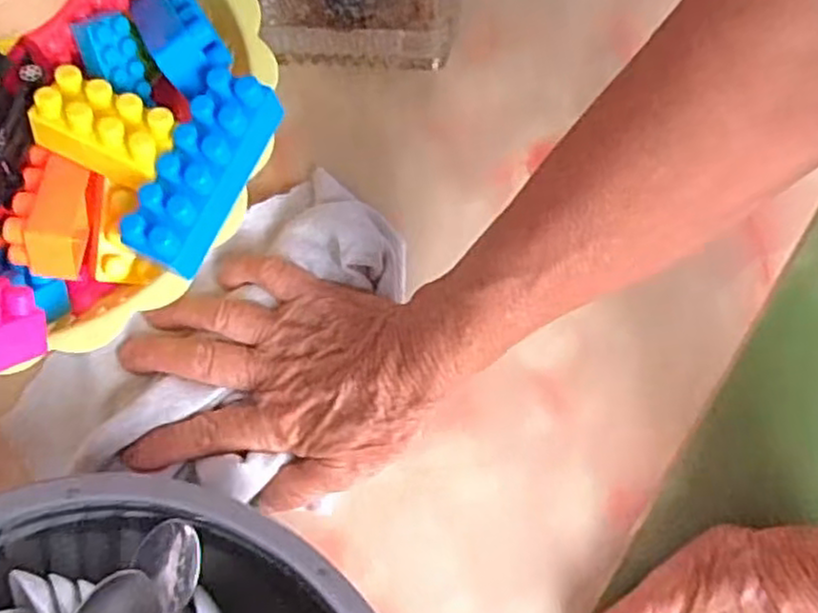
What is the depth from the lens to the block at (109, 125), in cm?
31.6
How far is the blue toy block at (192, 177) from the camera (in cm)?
31.2
